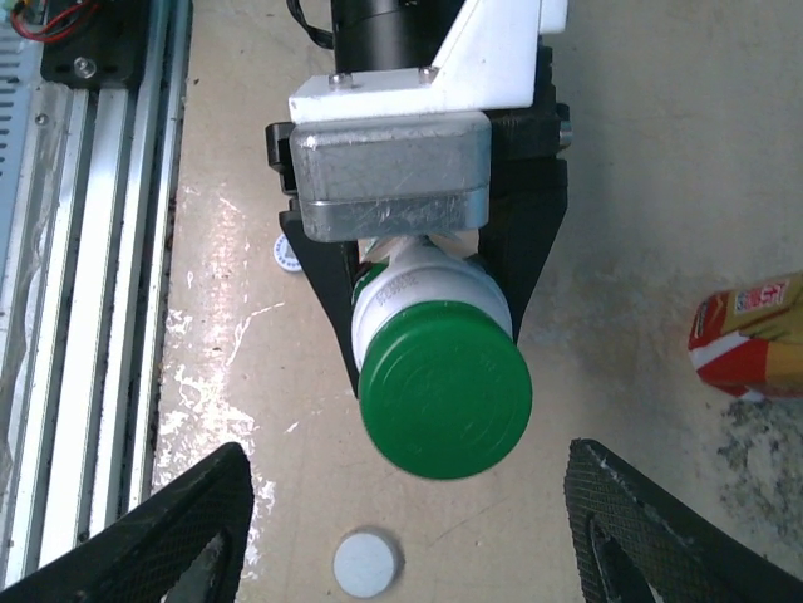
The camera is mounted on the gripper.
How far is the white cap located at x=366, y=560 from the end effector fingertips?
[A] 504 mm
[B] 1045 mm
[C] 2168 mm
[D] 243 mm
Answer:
D
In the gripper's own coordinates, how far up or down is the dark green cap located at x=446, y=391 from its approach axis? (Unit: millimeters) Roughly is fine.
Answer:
Up: 5 mm.
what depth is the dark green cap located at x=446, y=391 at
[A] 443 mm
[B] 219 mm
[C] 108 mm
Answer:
C
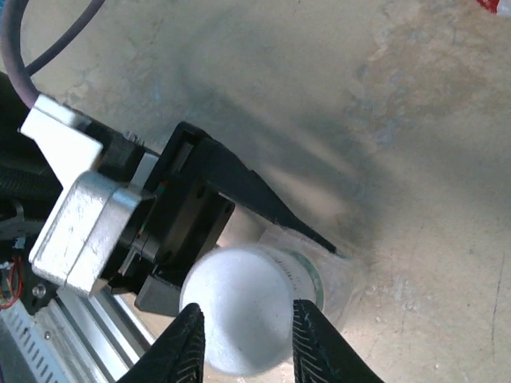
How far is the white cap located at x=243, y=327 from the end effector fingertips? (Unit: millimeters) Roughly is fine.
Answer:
6 mm.
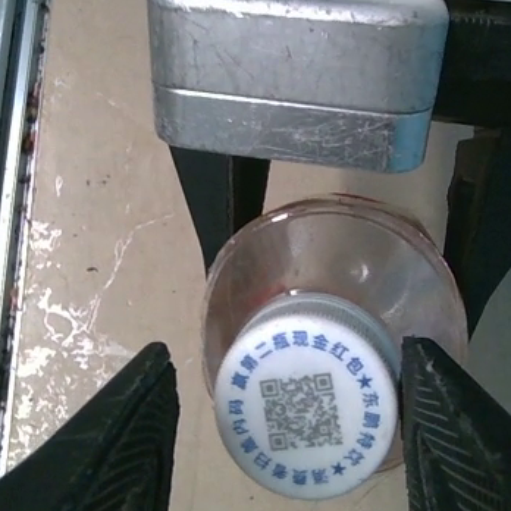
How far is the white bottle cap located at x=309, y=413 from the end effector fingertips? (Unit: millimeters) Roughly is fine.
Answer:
9 mm.
